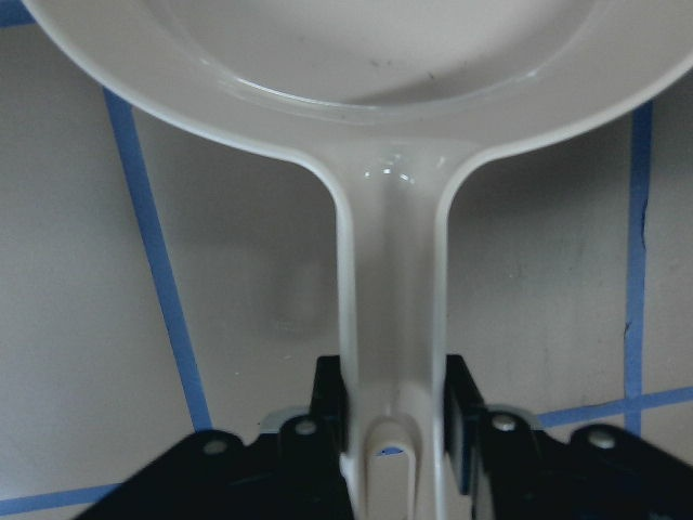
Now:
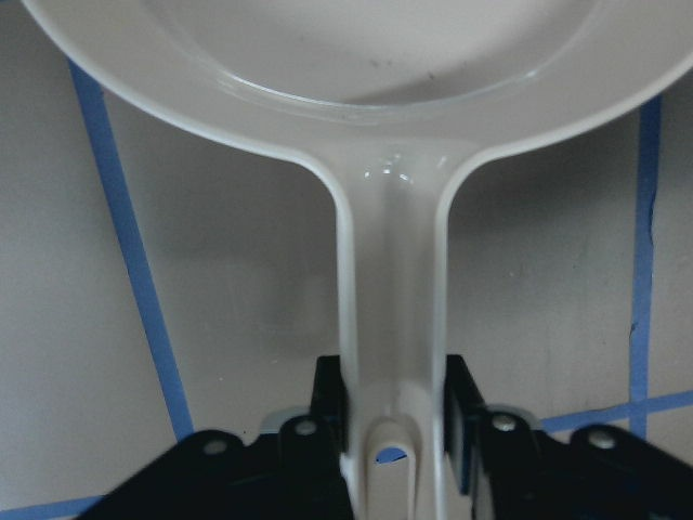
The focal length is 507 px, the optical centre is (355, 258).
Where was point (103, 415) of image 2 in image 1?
[126, 406]
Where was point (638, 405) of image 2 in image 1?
[632, 401]
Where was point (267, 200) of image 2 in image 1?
[282, 205]
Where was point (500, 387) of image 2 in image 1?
[500, 384]
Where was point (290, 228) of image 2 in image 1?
[303, 230]
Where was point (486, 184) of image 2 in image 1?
[486, 190]
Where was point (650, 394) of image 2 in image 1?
[644, 391]
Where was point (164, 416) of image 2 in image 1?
[182, 407]
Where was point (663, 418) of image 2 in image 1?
[657, 414]
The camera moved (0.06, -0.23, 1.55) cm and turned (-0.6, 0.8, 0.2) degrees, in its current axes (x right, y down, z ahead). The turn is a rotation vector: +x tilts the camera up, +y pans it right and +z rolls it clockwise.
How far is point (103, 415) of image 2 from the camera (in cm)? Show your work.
Match in image 1: (126, 406)
Lens distortion: small
With the camera's turn undone = (126, 406) rotated by (0.6, -0.8, -0.2) degrees = (119, 402)
Parallax in x = 119 - 103 = 16 px
Pixels from centre = 119 - 355 = -236 px
Depth = (focal length * move right - pixels from centre * move ahead) / parallax = (507 * 0.06 - (-236) * 1.55) / 16 = (30.42 - (-365.8)) / 16 = 396.22 / 16 = 24.8 cm
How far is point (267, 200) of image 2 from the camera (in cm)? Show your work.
Match in image 1: (282, 205)
Lens distortion: small
With the camera's turn undone = (282, 205) rotated by (0.6, -0.8, -0.2) degrees = (274, 200)
Parallax in x = 274 - 267 = 7 px, too small to triangulate
Estimated depth: about 22.5 cm
